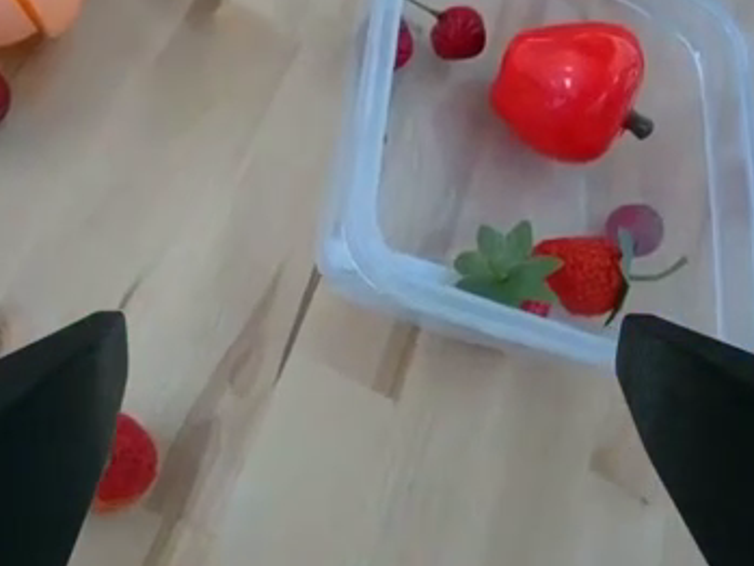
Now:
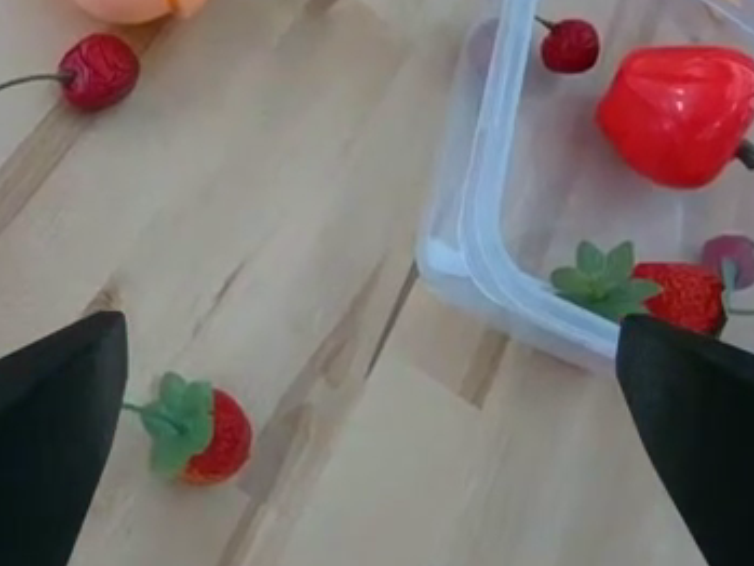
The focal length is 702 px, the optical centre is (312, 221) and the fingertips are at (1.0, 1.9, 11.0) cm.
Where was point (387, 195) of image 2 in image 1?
[284, 199]
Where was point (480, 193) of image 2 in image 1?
[355, 191]
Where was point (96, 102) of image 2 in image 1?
out of view
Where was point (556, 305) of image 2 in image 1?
[447, 294]
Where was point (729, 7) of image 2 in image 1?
out of view
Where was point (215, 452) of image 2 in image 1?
[118, 475]
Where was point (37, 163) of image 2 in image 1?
out of view
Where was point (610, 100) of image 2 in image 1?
[500, 82]
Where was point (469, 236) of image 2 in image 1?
[351, 234]
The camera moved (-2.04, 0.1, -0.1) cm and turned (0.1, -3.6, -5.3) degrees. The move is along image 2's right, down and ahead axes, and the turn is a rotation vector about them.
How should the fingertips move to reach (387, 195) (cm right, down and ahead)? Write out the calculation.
Same point in image 1: (284, 199)
Lens distortion: small
Without the rotation = (284, 199) rotated by (-0.1, 3.6, 5.3) degrees = (330, 200)
Shift in x = 330 − 387 = -57 px
Pixels from centre = 330 − 312 = 18 px
Depth = (focal length × move right − pixels from centre × move ahead) ÷ shift = (702 × (-2.04) − 18 × (-0.1)) ÷ (-57) = (-1432.08 − (-1.8)) ÷ (-57) = -1430.28 ÷ (-57) = 25.1 cm
Right of the camera = (x − centre x) × depth ÷ focal length = (387 − 312) × 25.1 ÷ 702 = 2.7 cm
Down from the camera = (y − centre y) × depth ÷ focal length = (195 − 221) × 25.1 ÷ 702 = -0.9 cm
From the fingertips = (right, down, depth) − fingertips = (2.7, -0.9, 25.1) − (1.0, 1.9, 11.0) = (1.7, -2.8, 14.1) cm
Between the fingers? no
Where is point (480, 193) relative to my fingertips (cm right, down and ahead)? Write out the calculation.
Same point in image 1: (355, 191)
Lens distortion: small
Without the rotation = (355, 191) rotated by (-0.1, 3.6, 5.3) degrees = (402, 198)
Shift in x = 402 − 480 = -78 px
Pixels from centre = 402 − 312 = 90 px
Depth = (focal length × move right − pixels from centre × move ahead) ÷ shift = (702 × (-2.04) − 90 × (-0.1)) ÷ (-78) = (-1432.08 − (-9)) ÷ (-78) = -1423.08 ÷ (-78) = 18.2 cm
Right of the camera = (x − centre x) × depth ÷ focal length = (480 − 312) × 18.2 ÷ 702 = 4.4 cm
Down from the camera = (y − centre y) × depth ÷ focal length = (193 − 221) × 18.2 ÷ 702 = -0.7 cm
From the fingertips = (right, down, depth) − fingertips = (4.4, -0.7, 18.2) − (1.0, 1.9, 11.0) = (3.4, -2.6, 7.2) cm
Between the fingers? no
